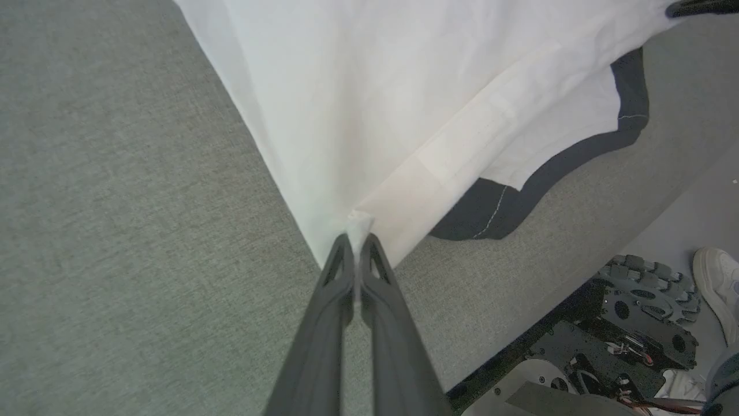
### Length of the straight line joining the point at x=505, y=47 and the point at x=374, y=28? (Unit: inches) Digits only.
3.3

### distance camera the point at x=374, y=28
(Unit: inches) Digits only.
6.7

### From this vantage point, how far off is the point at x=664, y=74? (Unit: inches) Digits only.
9.4

